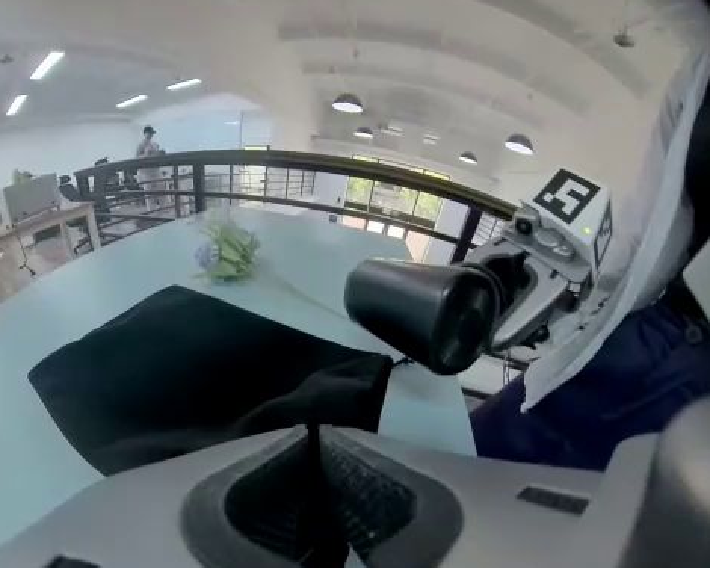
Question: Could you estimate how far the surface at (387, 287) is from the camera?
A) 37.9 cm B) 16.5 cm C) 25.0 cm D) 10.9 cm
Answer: B

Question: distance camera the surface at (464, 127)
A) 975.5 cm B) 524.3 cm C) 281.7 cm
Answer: B

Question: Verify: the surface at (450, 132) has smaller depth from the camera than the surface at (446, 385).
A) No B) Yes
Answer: A

